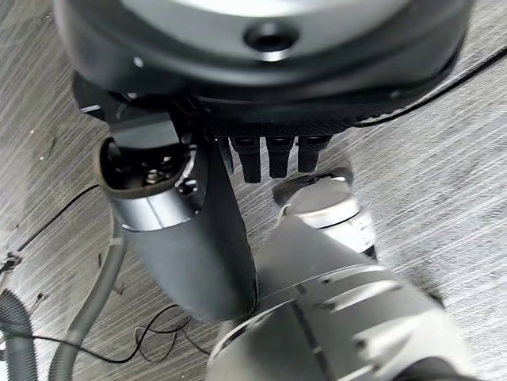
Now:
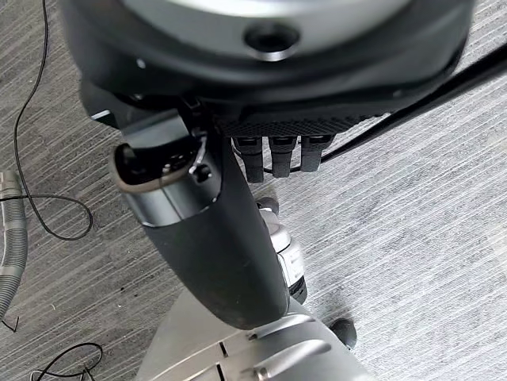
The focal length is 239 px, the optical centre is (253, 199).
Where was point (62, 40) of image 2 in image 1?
hidden
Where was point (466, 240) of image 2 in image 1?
out of view
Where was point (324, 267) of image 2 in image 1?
[407, 239]
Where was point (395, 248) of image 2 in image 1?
[498, 216]
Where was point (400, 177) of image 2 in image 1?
[505, 133]
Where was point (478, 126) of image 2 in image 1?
out of view
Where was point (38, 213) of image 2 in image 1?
hidden
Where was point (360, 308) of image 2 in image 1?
[451, 284]
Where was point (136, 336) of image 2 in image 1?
hidden
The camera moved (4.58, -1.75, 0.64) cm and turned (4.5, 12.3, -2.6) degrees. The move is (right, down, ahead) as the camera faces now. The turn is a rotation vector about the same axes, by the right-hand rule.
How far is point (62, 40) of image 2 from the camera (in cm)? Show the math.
In image 1: hidden, so can't triangulate
Depth ≈ 58.6 cm
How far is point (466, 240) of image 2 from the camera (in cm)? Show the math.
In image 1: out of view, so can't triangulate
Depth ≈ 54.9 cm
